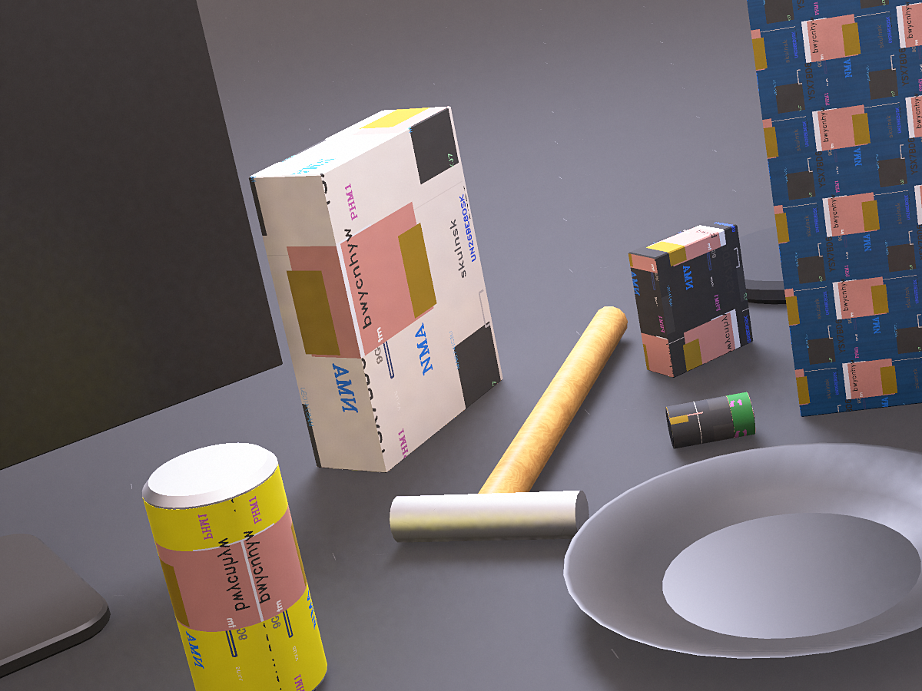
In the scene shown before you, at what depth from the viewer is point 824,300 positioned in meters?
1.008

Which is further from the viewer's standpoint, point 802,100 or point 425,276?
point 425,276

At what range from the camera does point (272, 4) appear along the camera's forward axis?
3.393m

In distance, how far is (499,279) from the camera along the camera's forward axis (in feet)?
4.636

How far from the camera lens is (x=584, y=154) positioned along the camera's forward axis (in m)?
1.758

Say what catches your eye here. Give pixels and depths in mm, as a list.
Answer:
- plate (760, 553): 877 mm
- battery (711, 420): 1013 mm

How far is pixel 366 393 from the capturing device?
105.8 cm

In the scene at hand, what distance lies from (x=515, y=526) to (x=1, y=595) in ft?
1.001

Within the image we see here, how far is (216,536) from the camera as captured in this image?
0.786 m

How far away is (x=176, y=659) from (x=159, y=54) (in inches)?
13.50

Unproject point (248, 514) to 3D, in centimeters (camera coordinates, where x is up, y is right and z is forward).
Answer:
(-7.9, -9.9, 78.9)

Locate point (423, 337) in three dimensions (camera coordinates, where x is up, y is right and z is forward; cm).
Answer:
(0.5, -2.4, 110.7)

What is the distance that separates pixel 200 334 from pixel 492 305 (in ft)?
1.241

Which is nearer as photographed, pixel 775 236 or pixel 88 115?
pixel 88 115

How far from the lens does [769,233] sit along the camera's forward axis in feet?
4.376

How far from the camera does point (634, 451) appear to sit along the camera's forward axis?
103.7cm

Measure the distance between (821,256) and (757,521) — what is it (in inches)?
7.07

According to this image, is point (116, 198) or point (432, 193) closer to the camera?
point (116, 198)
